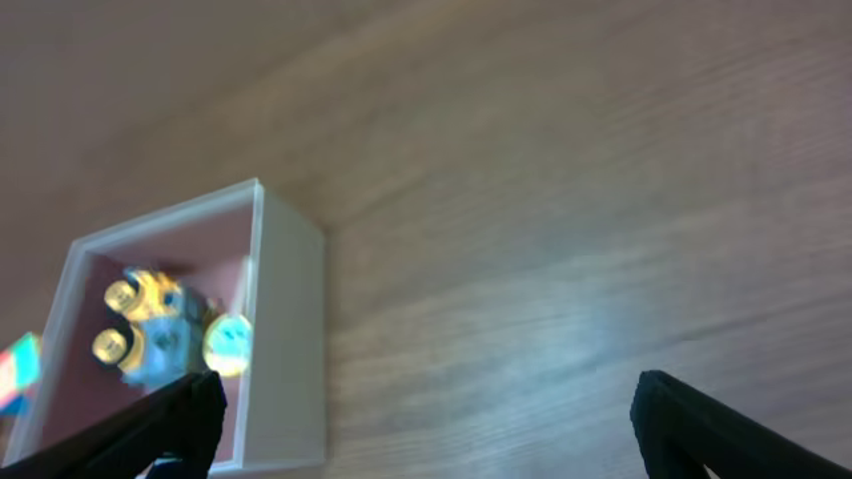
Along the line the hand is pointing, how far ahead of the fingertips does the container at column 286, row 334 lie in cm? Leave out the unit.
17.4
